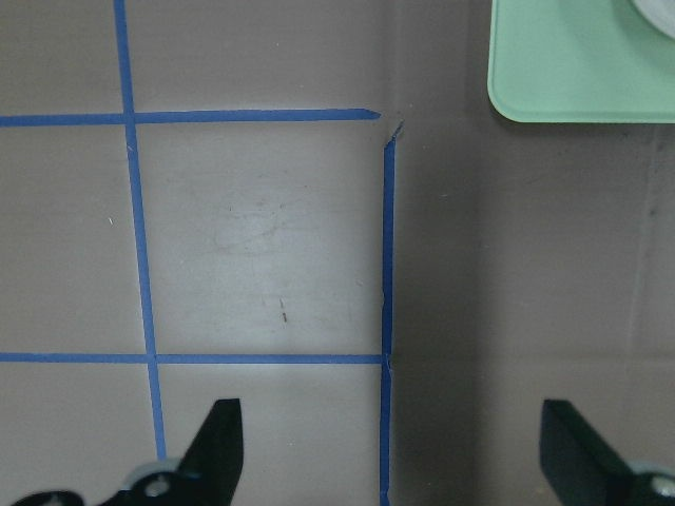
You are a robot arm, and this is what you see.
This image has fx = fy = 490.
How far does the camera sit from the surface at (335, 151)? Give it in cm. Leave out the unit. 45.4
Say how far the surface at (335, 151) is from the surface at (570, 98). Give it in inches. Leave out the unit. 8.4
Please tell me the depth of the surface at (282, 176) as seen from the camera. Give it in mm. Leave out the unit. 460
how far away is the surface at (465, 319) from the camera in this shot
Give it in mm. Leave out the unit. 485
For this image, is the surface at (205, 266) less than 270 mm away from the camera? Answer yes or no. No
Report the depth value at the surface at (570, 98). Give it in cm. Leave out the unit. 43.7
